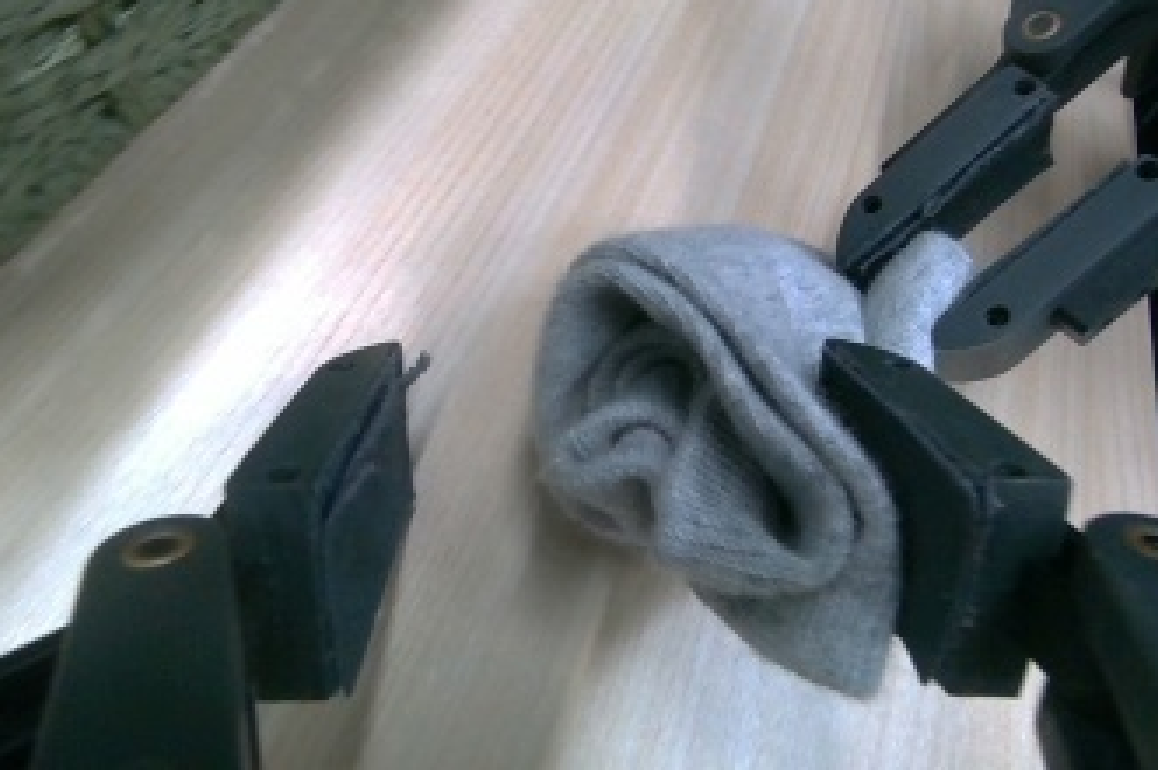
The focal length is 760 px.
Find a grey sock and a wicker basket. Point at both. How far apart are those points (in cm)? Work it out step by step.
Grey sock: at (704, 463), depth ≈ 7.9 cm
Wicker basket: at (1, 47), depth ≈ 8.4 cm
Gap in the image plane ≈ 9.0 cm
Depth gap = 8.4 − 7.9 = 0.5 cm
Total distance = √(gap in the image plane² + depth gap²) = √(9.0² + 0.5²) = 9.0 cm
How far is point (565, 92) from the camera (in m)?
0.152
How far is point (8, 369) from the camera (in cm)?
9.7
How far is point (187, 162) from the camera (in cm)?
11.8
